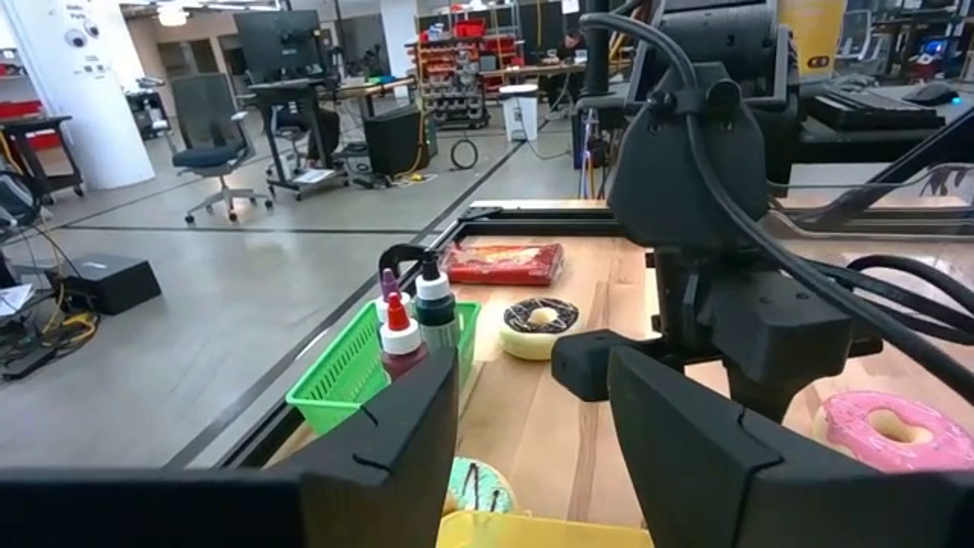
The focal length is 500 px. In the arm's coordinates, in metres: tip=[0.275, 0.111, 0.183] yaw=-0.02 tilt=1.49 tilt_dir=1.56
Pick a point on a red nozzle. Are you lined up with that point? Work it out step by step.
Red nozzle: pixel (397, 324)
Where the gripper would land if lowered straight down: below the picture
Offset right in the picture ≈ -0.087 m
Offset up in the picture ≈ 0.201 m
Picture right, in the arm's axes = (cos(yaw), sin(yaw)) = (cos(-0.02), sin(-0.02)) = (1.000, -0.020)
Picture up, in the arm's axes = (-sin(yaw), cos(yaw)) = (0.020, 1.000)
Move = offset right × picture right + offset up × picture up = -0.087 × (1.000, -0.020) + 0.201 × (0.020, 1.000) = (-0.083, 0.203) m
Goal = tip + move = (0.275, 0.111) + (-0.083, 0.203) = (0.192, 0.314) m
Length of the move = √((-0.083)² + 0.203²) = 0.219 m
Lined up (within 0.02 m)? 0.219 ≥ 0.02, so no
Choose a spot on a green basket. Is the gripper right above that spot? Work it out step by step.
Green basket: pixel (346, 378)
Where the gripper would land if lowered straight down: below the picture
Offset right in the picture ≈ -0.160 m
Offset up in the picture ≈ 0.261 m
Picture right, in the arm's axes = (cos(yaw), sin(yaw)) = (cos(-0.02), sin(-0.02)) = (1.000, -0.020)
Picture up, in the arm's axes = (-sin(yaw), cos(yaw)) = (0.020, 1.000)
Move = offset right × picture right + offset up × picture up = -0.160 × (1.000, -0.020) + 0.261 × (0.020, 1.000) = (-0.155, 0.264) m
Goal = tip + move = (0.275, 0.111) + (-0.155, 0.264) = (0.120, 0.375) m
Length of the move = √((-0.155)² + 0.264²) = 0.306 m
Lined up (within 0.02 m)? 0.306 ≥ 0.02, so no
